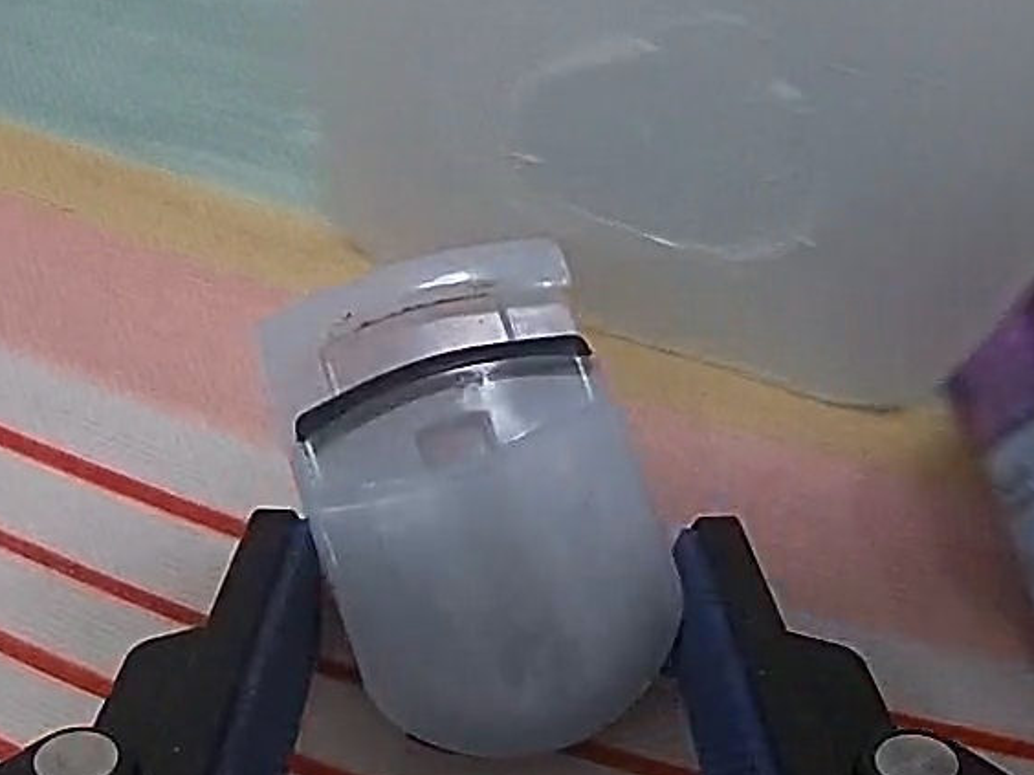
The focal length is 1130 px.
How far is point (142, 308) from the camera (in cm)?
14.3
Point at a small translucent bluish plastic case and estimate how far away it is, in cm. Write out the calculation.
Pixel: (473, 491)
Opposite edges: (387, 266), (567, 746)
Size in pixels = √((567 − 387)² + (746 − 266)²) = 513 px
Physical size ≈ 5.5 cm
Depth = focal length × physical size ÷ size in pixels = 1130 × 5.5 ÷ 513 = 12.1 cm
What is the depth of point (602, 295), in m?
0.137
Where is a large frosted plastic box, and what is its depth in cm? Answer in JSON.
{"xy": [730, 15], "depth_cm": 9.2}
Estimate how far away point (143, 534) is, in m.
0.129
